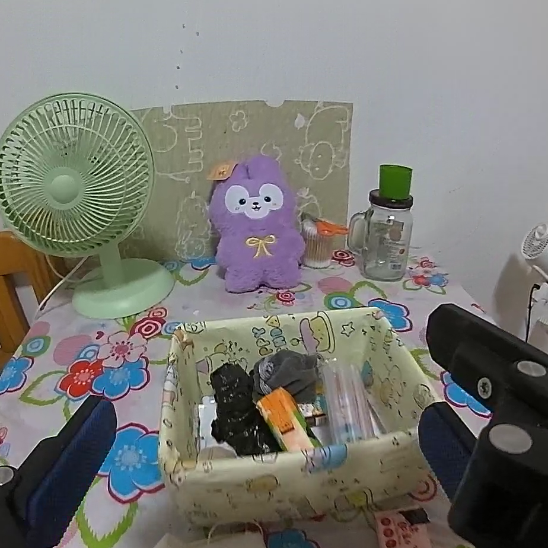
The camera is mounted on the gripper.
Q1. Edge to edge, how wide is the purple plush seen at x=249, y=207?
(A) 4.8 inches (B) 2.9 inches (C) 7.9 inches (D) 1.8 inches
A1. (A) 4.8 inches

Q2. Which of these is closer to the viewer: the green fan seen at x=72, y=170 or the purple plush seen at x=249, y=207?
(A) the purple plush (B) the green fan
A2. (B) the green fan

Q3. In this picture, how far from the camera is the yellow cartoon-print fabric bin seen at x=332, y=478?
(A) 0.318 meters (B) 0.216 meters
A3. (B) 0.216 meters

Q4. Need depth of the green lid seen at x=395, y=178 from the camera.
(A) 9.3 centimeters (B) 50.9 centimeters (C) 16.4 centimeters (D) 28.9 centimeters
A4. (B) 50.9 centimeters

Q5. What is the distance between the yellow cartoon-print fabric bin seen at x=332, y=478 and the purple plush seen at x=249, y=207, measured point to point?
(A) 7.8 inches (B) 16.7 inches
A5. (B) 16.7 inches

